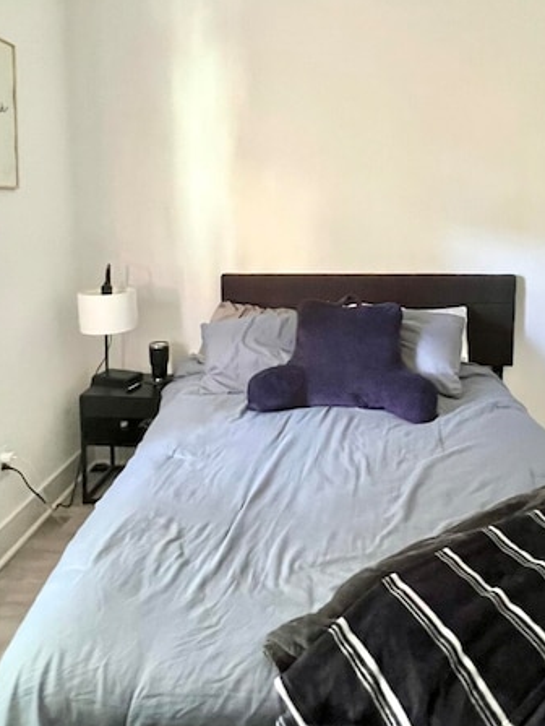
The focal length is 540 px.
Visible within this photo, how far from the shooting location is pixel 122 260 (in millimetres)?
2869

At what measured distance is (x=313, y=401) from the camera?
87.6 inches

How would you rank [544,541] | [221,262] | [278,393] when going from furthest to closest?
[221,262] → [278,393] → [544,541]

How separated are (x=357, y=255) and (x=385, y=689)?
2.07 metres

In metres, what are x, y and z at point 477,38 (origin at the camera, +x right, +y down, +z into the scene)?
(1.02, -1.62, 2.37)

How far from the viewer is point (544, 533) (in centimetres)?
127

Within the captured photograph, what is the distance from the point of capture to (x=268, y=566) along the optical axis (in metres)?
1.33

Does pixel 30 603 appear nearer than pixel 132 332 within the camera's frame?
Yes

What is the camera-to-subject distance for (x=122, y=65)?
258 centimetres

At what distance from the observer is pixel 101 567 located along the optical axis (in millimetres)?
1334

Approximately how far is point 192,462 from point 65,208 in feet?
5.27

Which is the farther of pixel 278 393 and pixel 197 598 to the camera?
pixel 278 393

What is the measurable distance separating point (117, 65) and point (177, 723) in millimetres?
2647

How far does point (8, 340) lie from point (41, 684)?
1.58 metres

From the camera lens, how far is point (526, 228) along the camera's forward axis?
2.63 meters

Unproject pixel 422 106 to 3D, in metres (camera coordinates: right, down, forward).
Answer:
(0.76, -1.30, 2.50)

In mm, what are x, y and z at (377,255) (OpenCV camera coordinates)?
(554, -577, 2739)

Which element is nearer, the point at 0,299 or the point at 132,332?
the point at 0,299

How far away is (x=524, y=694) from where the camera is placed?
3.17ft

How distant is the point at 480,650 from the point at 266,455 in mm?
919

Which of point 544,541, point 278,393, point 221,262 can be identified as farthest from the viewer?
point 221,262

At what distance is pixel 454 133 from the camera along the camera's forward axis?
2.53m

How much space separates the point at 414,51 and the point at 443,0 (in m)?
0.28
